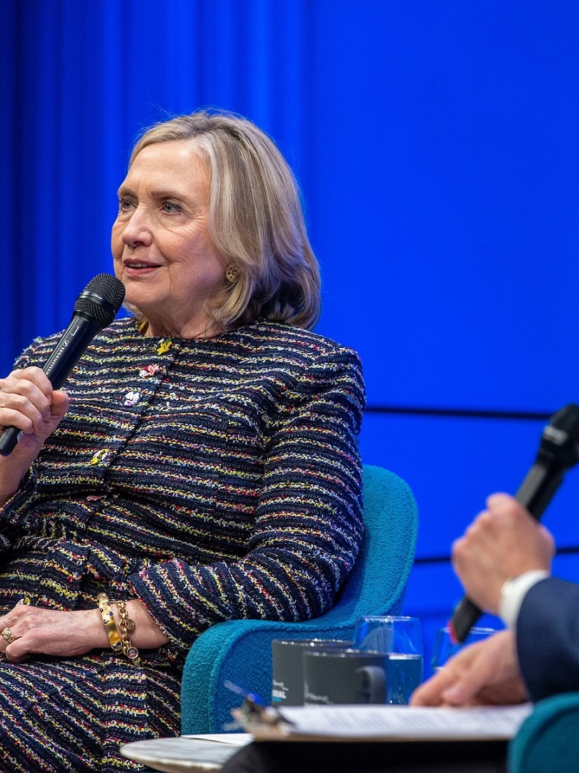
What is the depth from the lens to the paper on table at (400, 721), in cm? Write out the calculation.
Opposite edges: (235, 718), (524, 719)
Physical size parallel to the image plane: about 27.3 cm
Size in pixels = sqrt((524 - 235)^2 + (719 - 718)^2) = 289 px
Focal length: about 6690 px
Distance = focal length * physical size / size in pixels = 6690 * 27.3 / 289 = 632.0 cm
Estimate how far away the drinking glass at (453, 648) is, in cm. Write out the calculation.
Opposite edges: (430, 675), (497, 629)
Physical size parallel to the image plane: about 7.9 cm
Size in pixels = sqrt((497 - 430)^2 + (675 - 629)^2) = 81 px
Distance = focal length * physical size / size in pixels = 6690 * 7.9 / 81 = 652.5 cm
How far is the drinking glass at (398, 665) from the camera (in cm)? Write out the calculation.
Opposite edges: (389, 615), (389, 704)
Physical size parallel to the image plane: about 8.8 cm
Size in pixels = 704 - 615 = 89 px
Distance = focal length * physical size / size in pixels = 6690 * 8.8 / 89 = 661.5 cm
